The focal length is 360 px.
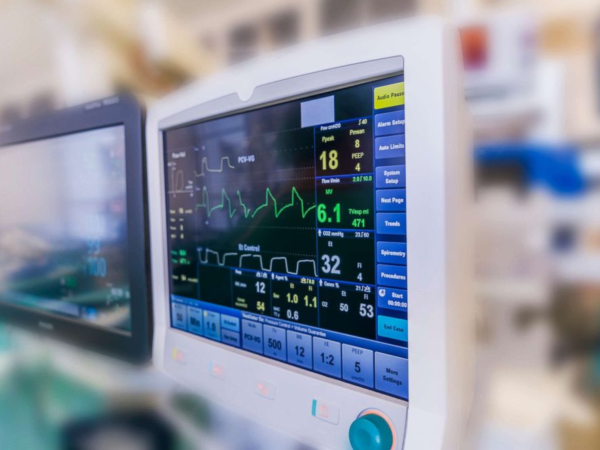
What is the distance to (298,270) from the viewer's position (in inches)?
14.3

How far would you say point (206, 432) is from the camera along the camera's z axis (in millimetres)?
502

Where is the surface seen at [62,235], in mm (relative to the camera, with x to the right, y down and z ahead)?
(-368, 16, 558)

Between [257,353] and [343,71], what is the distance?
0.30 meters

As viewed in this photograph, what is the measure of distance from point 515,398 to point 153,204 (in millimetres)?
665

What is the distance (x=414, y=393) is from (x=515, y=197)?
66 cm

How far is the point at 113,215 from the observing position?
19.8 inches

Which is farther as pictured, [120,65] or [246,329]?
[120,65]

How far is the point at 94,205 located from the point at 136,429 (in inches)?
12.8

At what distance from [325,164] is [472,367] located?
0.28 metres

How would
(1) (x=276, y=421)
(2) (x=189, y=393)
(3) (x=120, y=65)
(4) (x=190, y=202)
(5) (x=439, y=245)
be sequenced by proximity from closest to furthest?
(5) (x=439, y=245) → (1) (x=276, y=421) → (4) (x=190, y=202) → (2) (x=189, y=393) → (3) (x=120, y=65)

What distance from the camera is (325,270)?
13.5 inches

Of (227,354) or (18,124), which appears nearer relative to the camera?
(227,354)

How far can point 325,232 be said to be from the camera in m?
0.34

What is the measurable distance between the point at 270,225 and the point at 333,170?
0.10 metres

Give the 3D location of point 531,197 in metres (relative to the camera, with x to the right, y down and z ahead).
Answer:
(0.48, -0.06, 0.75)

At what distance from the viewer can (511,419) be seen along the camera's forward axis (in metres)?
0.56

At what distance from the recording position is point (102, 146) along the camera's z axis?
51cm

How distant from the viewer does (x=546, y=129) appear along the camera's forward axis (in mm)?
761

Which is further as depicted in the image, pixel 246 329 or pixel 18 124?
pixel 18 124

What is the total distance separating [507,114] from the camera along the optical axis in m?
0.77

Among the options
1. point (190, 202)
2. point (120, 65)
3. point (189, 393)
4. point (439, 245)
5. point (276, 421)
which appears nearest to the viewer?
point (439, 245)

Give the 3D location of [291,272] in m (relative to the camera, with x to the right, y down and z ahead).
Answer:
(-0.01, 0.05, 0.37)
